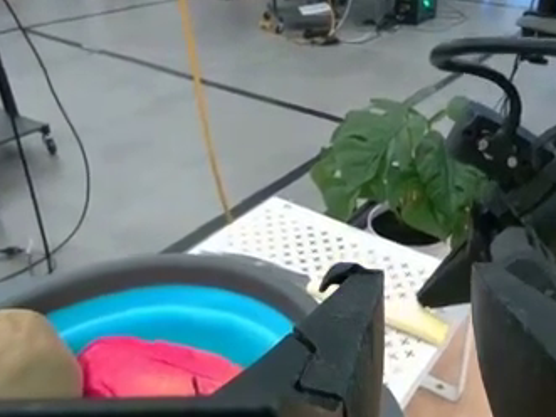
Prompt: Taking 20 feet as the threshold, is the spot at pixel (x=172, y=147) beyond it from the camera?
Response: Nope.

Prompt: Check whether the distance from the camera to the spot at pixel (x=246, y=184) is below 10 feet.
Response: Yep.

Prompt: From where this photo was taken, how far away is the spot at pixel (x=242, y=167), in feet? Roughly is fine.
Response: 9 feet.

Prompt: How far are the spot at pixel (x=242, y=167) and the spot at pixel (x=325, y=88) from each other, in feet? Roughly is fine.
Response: 4 feet.

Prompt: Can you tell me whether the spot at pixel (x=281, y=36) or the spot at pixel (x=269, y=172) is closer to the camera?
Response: The spot at pixel (x=269, y=172).

